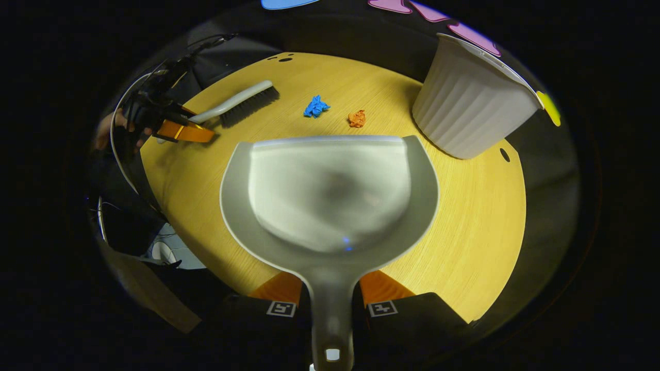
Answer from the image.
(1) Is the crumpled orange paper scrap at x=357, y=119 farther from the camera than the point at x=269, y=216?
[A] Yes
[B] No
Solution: [A]
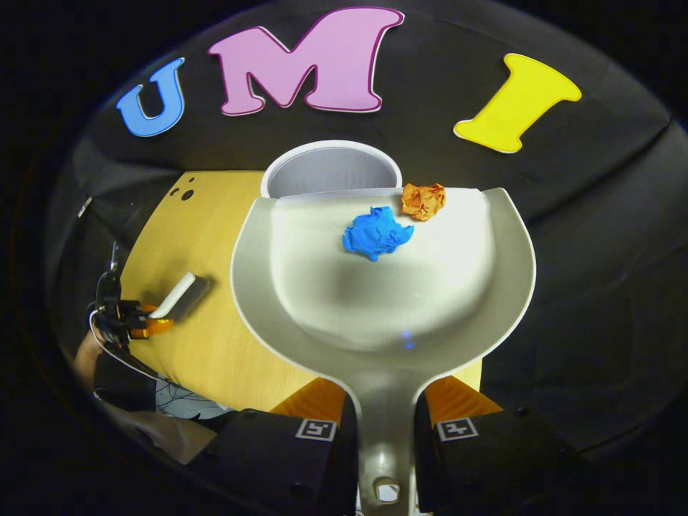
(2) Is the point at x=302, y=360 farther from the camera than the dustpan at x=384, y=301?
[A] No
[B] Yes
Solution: [A]
